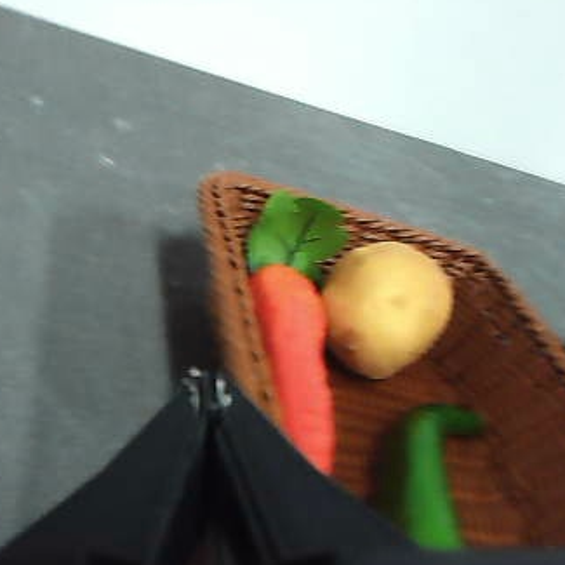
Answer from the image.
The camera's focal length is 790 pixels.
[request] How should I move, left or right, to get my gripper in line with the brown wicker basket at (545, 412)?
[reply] Right.
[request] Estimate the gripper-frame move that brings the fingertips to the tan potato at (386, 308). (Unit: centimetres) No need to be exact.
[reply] The gripper should go 8 centimetres to the right, 9 centimetres down and 22 centimetres forward.
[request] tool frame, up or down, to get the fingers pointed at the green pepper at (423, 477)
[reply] The gripper should go down.
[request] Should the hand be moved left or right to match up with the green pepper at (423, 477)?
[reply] From what I can see, right.
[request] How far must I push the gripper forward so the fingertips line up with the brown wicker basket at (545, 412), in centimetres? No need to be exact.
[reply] Approximately 21 centimetres.
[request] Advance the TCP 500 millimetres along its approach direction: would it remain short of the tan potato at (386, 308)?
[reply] Nope
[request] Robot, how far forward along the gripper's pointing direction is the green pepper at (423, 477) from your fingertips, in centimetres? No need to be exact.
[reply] Something like 14 centimetres.
